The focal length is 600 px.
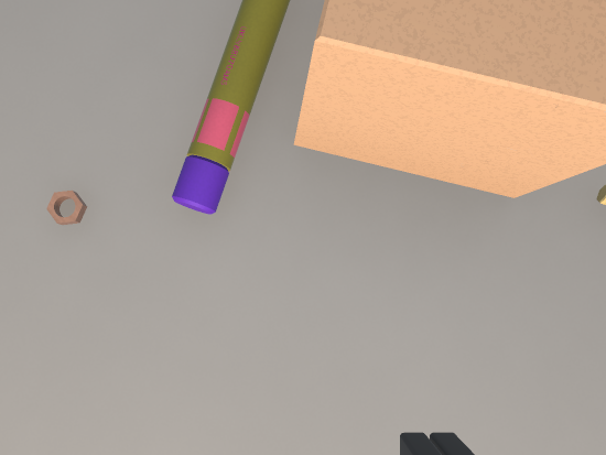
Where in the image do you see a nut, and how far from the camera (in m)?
[60, 199], 0.181 m

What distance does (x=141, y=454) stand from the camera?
177 mm

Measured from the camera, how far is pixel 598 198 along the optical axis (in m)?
0.188

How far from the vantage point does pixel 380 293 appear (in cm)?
18.7

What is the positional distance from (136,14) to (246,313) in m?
0.102

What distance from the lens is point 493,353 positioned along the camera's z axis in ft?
0.616

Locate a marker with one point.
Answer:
[238,77]

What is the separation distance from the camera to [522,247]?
7.55 inches

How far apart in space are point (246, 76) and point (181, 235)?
0.172ft

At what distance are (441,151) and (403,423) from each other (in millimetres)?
84

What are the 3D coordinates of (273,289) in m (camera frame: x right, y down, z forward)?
(-0.009, 0.019, 0.185)

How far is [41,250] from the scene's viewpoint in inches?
7.16

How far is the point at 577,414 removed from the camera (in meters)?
0.187

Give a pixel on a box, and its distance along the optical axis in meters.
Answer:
[489, 61], 0.113 meters

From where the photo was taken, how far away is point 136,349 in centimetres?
18.0

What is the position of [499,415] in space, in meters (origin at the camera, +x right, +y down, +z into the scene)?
(0.060, 0.058, 0.186)
